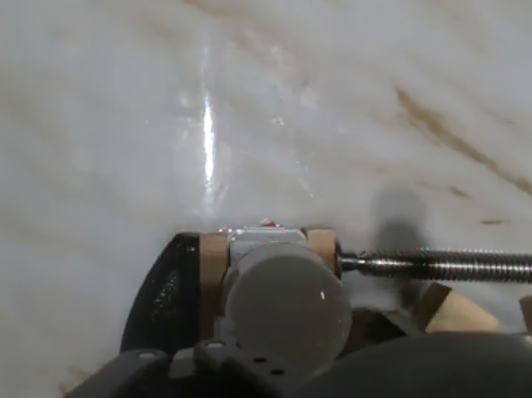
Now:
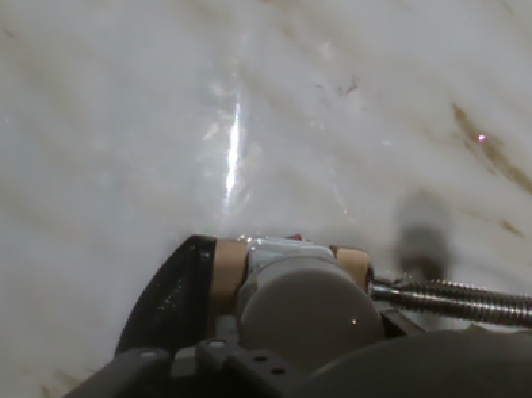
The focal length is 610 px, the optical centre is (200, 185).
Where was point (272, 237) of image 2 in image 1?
[250, 226]
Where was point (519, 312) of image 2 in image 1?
[472, 267]
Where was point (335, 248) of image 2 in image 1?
[305, 229]
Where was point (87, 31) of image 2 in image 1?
[59, 62]
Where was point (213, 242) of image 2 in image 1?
[196, 238]
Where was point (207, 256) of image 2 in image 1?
[193, 251]
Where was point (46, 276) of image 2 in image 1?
[51, 288]
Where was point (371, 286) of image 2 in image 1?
[340, 259]
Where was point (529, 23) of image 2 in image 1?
[456, 6]
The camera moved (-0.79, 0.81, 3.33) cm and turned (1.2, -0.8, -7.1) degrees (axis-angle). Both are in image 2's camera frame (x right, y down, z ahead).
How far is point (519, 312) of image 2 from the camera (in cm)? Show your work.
Same point in image 1: (472, 267)
Lens distortion: small
Corrected for the turn = (472, 267) rotated by (-1.2, 0.8, 7.1) degrees = (470, 314)
Shift in x = 470 − 519 = -49 px
Pixels from centre = 470 − 200 = 270 px
Depth = (focal length × move right − pixels from centre × move ahead) / shift = (610 × (-0.79) − 270 × 3.33) / (-49) = (-481.9 − 899.1) / (-49) = -1381 / (-49) = 28.2 cm
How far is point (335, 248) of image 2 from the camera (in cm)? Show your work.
Same point in image 1: (305, 229)
Lens distortion: small
Corrected for the turn = (305, 229) rotated by (-1.2, 0.8, 7.1) degrees = (307, 255)
Shift in x = 307 − 335 = -28 px
Pixels from centre = 307 − 200 = 107 px
Depth = (focal length × move right − pixels from centre × move ahead) / shift = (610 × (-0.79) − 107 × 3.33) / (-28) = (-481.9 − 356.31) / (-28) = -838.21 / (-28) = 29.9 cm
